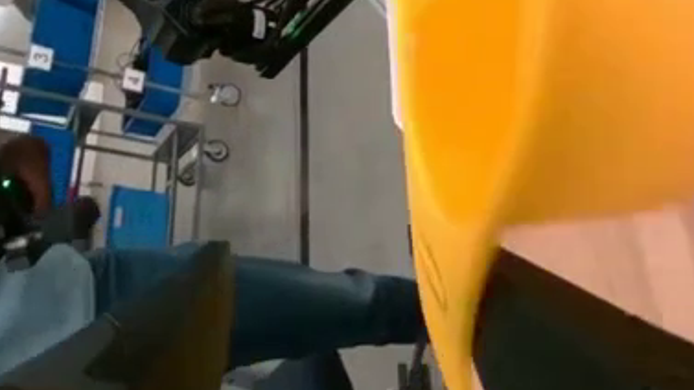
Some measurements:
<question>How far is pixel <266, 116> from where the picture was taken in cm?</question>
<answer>284.5</answer>
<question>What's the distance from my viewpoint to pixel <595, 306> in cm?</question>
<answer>8.2</answer>
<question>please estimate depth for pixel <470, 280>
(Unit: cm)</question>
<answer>10.0</answer>
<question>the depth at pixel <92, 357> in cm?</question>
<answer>6.2</answer>
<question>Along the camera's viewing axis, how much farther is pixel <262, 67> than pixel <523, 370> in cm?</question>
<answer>62.0</answer>
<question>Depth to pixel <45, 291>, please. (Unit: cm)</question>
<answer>63.2</answer>
